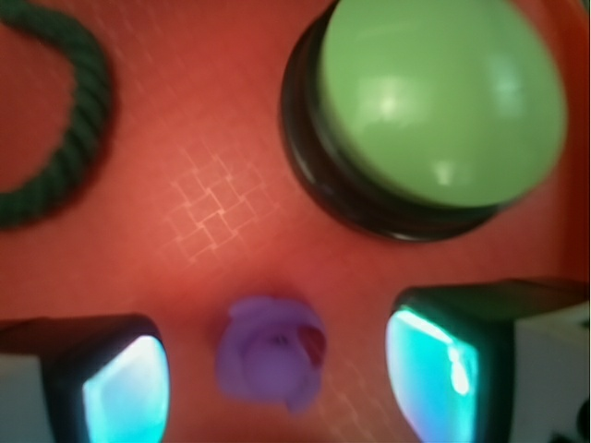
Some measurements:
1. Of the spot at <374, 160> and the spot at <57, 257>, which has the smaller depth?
spot at <374, 160>
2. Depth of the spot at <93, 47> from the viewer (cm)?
9.8
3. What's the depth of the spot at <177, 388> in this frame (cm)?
10.1
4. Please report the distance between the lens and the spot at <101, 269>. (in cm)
10.2
